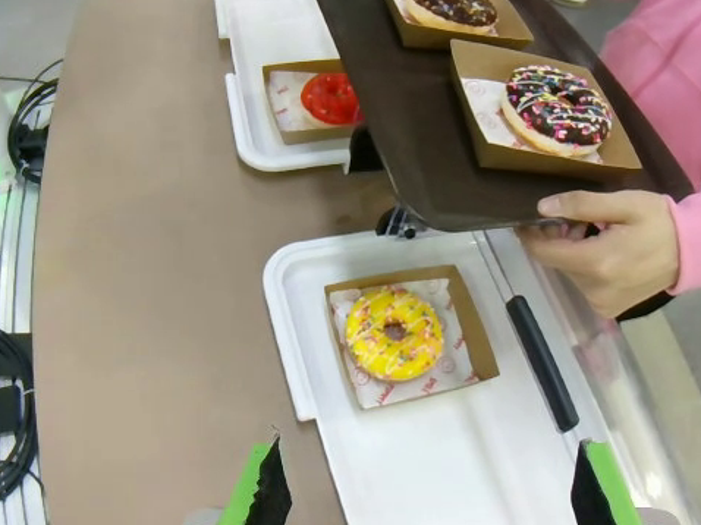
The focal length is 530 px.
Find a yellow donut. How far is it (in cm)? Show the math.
Location: (393, 329)
Edges: (346, 334), (442, 334)
Apparent size = 442 - 346 = 96 px
Physical size ≈ 9.2 cm
Distance from the camera = focal length · physical size / apparent size = 530 · 9.2 / 96 = 50.8 cm
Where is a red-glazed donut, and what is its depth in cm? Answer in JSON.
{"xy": [327, 97], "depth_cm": 62.7}
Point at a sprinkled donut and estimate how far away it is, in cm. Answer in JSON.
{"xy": [550, 104], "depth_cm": 39.3}
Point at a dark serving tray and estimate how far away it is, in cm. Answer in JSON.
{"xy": [406, 91], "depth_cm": 40.7}
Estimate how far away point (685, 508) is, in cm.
48.4
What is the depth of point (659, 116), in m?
0.62
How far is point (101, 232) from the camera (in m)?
0.51
